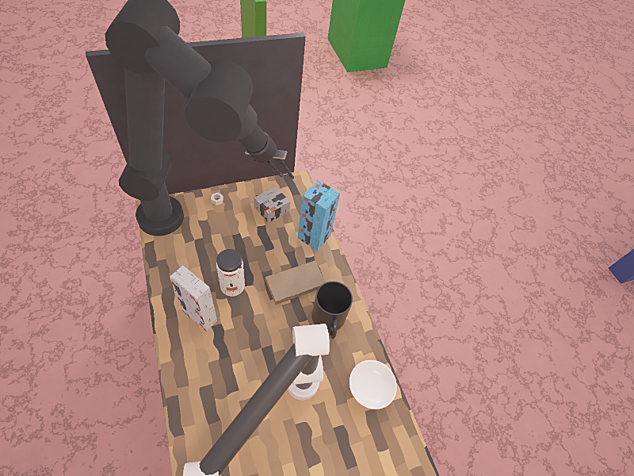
From this vantage point, how far off is the surface at (486, 297)? -> approx. 1.90 metres
Please report the distance between the lens and the box located at (272, 204). -> approx. 1.22 metres
In this picture, how far from the camera is the surface at (215, 125)? -> approx. 0.71 metres
distance camera the surface at (53, 285) -> approx. 1.72 metres
